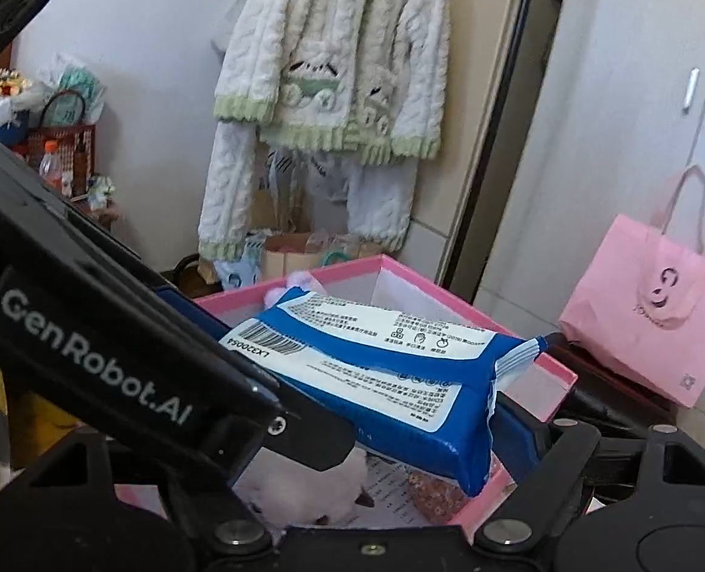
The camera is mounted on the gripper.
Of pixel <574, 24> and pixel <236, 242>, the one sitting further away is pixel <236, 242>.
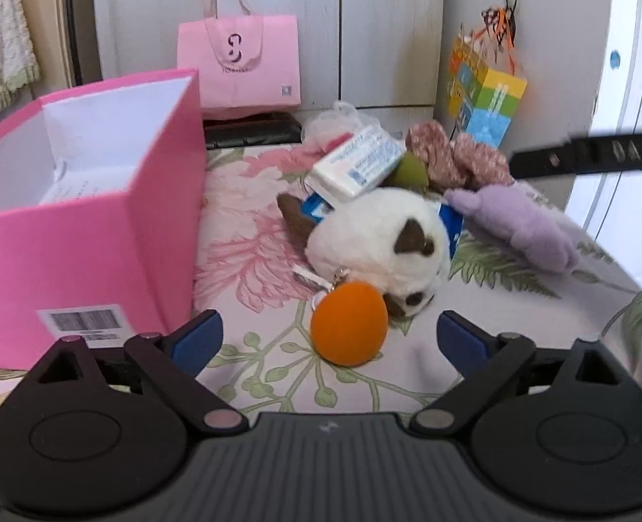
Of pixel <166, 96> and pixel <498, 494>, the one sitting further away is pixel <166, 96>.
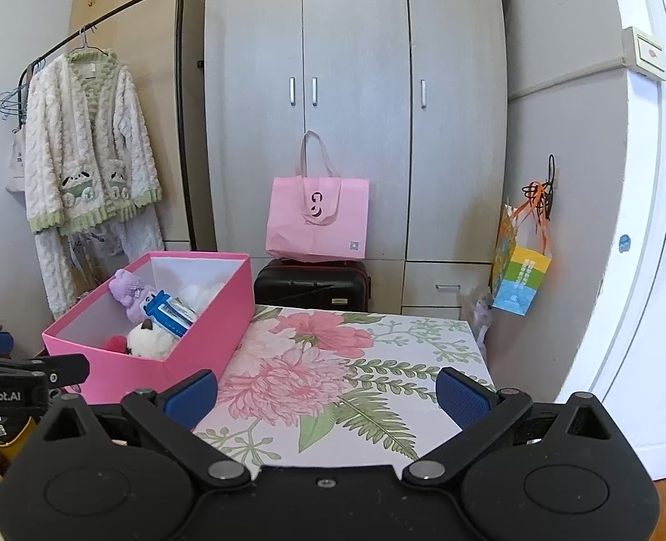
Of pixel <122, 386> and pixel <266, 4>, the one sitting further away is pixel <266, 4>.
